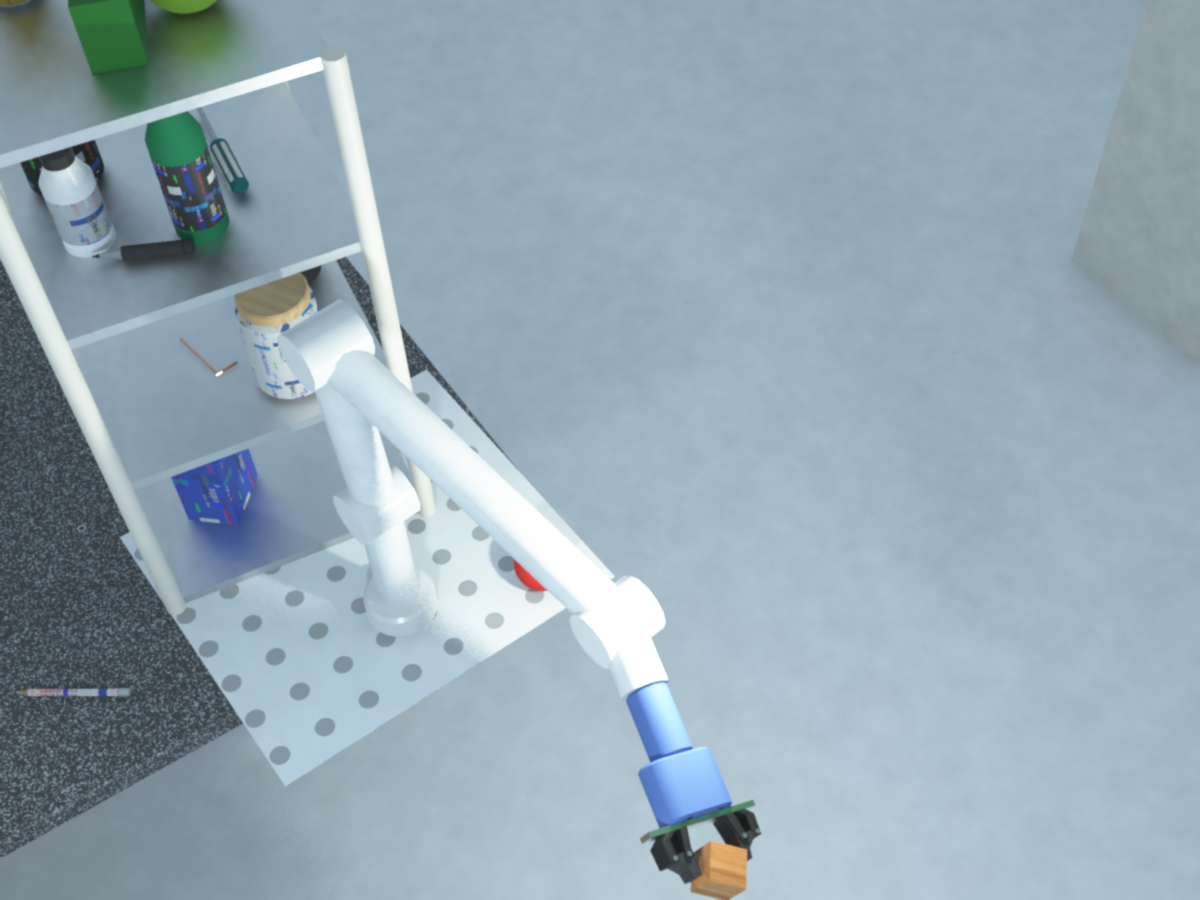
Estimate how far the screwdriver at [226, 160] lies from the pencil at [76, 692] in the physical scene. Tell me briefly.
Straight line: 2.0 ft.

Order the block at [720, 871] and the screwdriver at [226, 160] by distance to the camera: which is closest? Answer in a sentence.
That's the block.

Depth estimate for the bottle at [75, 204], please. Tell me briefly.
About 4.6 ft from the camera.

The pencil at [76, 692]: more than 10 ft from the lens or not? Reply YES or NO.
NO.

